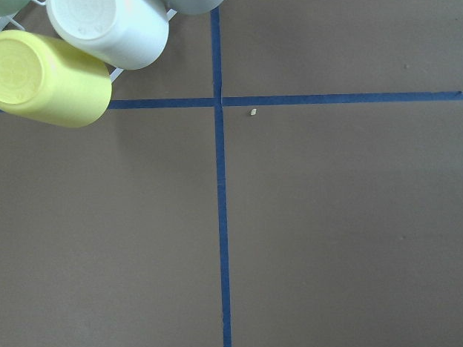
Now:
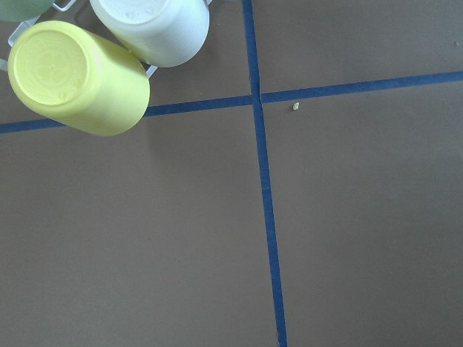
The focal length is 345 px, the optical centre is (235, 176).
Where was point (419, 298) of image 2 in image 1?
[351, 295]
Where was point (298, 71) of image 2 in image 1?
[258, 79]
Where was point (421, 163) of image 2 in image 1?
[363, 174]
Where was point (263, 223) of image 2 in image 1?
[215, 216]
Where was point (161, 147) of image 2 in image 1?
[127, 139]
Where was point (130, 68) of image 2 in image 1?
[90, 72]
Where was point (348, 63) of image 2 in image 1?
[304, 76]
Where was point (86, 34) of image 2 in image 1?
[43, 44]
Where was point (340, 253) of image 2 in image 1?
[283, 249]
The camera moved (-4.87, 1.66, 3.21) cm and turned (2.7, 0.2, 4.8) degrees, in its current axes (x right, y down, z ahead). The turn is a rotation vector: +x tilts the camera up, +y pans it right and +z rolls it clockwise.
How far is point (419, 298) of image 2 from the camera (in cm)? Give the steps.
In image 1: (351, 295)
Lens distortion: small
Without the rotation = (351, 295) rotated by (-2.7, -0.2, -4.8) degrees = (362, 303)
Disparity in x = 362 - 419 = -57 px
Pixels from centre = 362 - 235 = 127 px
Depth = (focal length · move right - pixels from centre · move ahead) / disparity = (345 · (-4.87) - 127 · 3.21) / (-57) = (-1680.15 - 407.67) / (-57) = -2087.82 / (-57) = 36.6 cm
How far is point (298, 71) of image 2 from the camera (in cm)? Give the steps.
In image 1: (258, 79)
Lens distortion: small
Without the rotation = (258, 79) rotated by (-2.7, -0.2, -4.8) degrees = (249, 95)
Disparity in x = 249 - 298 = -49 px
Pixels from centre = 249 - 235 = 14 px
Depth = (focal length · move right - pixels from centre · move ahead) / disparity = (345 · (-4.87) - 14 · 3.21) / (-49) = (-1680.15 - 44.94) / (-49) = -1725.09 / (-49) = 35.2 cm
